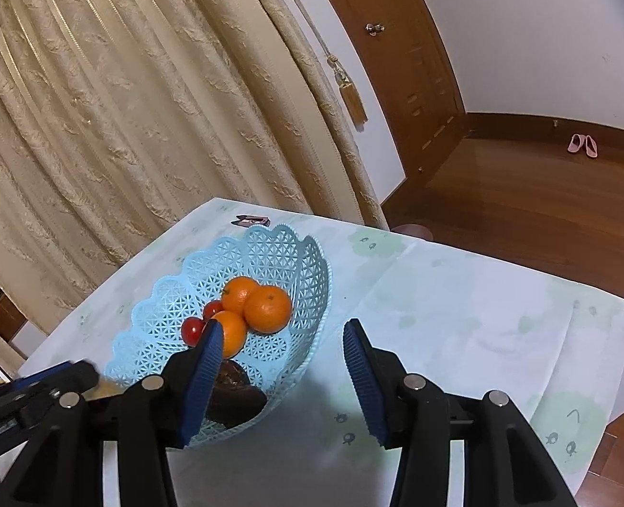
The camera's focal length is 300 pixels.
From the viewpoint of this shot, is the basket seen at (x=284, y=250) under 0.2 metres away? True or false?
false
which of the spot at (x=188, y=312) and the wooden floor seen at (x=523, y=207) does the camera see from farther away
the wooden floor seen at (x=523, y=207)
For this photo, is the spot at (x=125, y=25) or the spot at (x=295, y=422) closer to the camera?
the spot at (x=295, y=422)
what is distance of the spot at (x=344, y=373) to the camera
about 0.182 metres
